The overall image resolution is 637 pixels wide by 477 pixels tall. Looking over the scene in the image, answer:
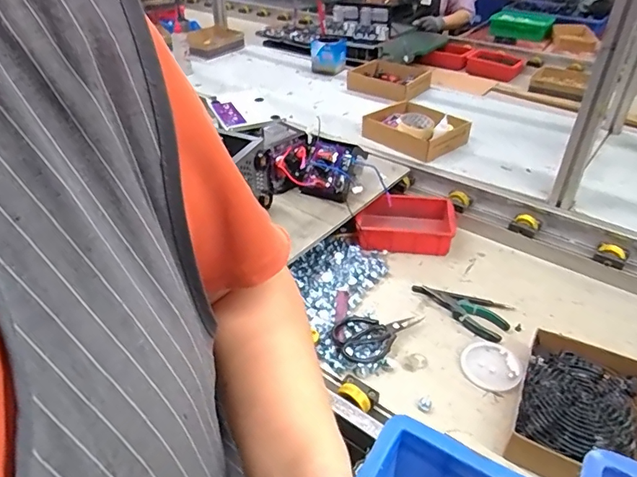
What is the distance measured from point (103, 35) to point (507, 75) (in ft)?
6.172

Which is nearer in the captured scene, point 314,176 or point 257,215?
point 257,215

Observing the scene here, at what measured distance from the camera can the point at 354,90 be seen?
58.46 inches

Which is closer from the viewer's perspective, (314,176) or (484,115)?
(314,176)

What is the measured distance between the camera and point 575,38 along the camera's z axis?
199.9cm

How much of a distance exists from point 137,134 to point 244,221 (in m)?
0.094

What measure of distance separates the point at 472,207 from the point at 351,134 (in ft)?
1.296

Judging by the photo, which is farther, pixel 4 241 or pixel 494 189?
pixel 494 189

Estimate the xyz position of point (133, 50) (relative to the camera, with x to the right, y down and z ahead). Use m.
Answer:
(-0.076, -0.078, 0.197)

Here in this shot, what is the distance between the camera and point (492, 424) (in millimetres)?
676

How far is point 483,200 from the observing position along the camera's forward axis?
1.013m

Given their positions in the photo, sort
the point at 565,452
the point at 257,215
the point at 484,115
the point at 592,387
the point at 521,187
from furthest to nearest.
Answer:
the point at 484,115 → the point at 521,187 → the point at 592,387 → the point at 565,452 → the point at 257,215

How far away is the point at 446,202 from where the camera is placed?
1021 millimetres

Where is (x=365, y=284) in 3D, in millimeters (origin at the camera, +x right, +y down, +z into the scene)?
(88, 87, 890)

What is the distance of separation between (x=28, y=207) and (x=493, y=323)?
77.0cm

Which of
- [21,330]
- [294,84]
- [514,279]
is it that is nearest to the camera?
[21,330]

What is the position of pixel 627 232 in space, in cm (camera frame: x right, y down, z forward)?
(57.6, -1.2, 88.2)

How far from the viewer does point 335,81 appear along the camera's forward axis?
1572 millimetres

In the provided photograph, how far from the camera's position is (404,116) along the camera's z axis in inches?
47.96

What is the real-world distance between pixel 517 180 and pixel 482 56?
3.422 ft

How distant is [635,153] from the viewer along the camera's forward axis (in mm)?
1159

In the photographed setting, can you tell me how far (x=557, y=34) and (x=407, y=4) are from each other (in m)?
0.664

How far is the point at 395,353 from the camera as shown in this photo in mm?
762
